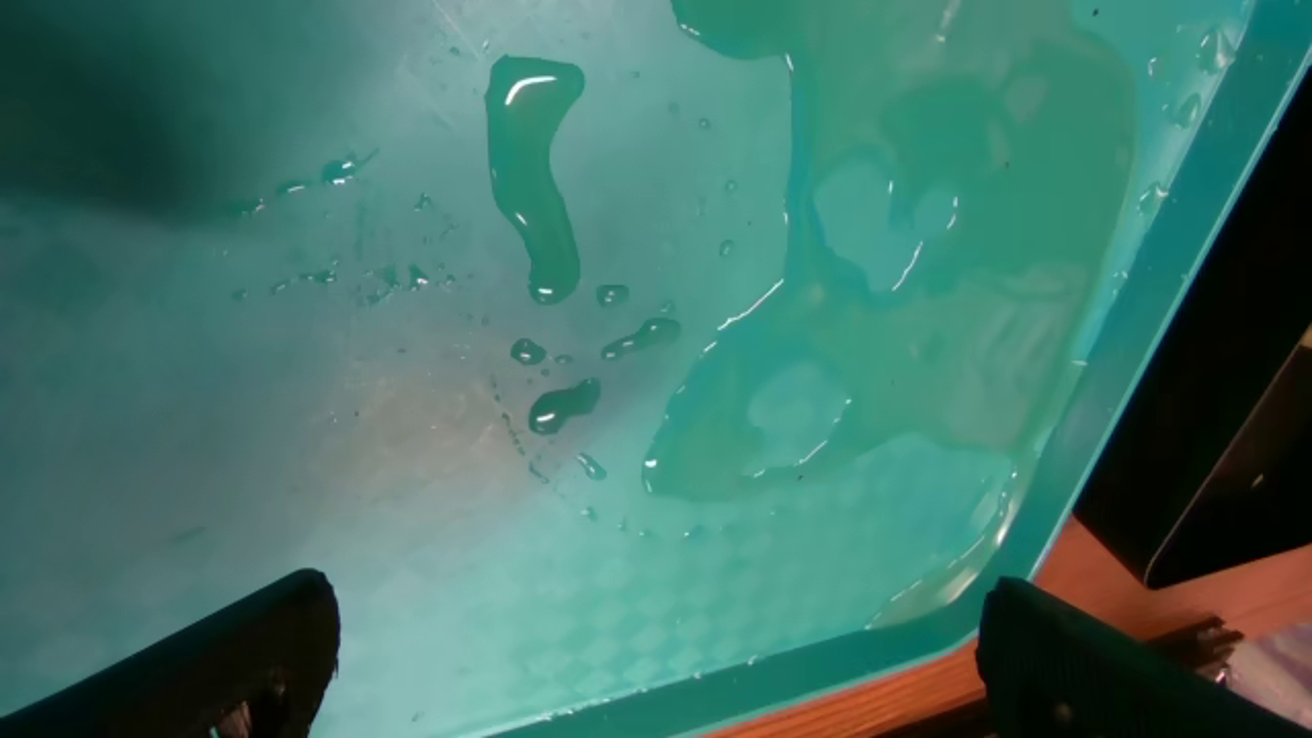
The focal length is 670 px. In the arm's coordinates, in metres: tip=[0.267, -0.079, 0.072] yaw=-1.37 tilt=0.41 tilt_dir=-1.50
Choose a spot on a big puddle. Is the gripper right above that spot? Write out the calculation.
Big puddle: pixel (995, 226)
Where the gripper would land: (520, 355)
Gap right in the picture ≈ 0.150 m
Gap up in the picture ≈ 0.016 m
Picture right, in the arm's axes = (cos(yaw), sin(yaw)) = (cos(-1.37), sin(-1.37)) = (0.199, -0.980)
Picture up, in the arm's axes = (-sin(yaw), cos(yaw)) = (0.980, 0.199)
Move = gap right × picture right + gap up × picture up = 0.150 × (0.199, -0.980) + 0.016 × (0.980, 0.199) = (0.046, -0.144) m
New position = tip + move = (0.267, -0.079) + (0.046, -0.144) = (0.313, -0.223) m
Distance to move = √(0.046² + (-0.144)²) = 0.151 m
Lined up (within 0.02 m)? 0.151 ≥ 0.02, so no
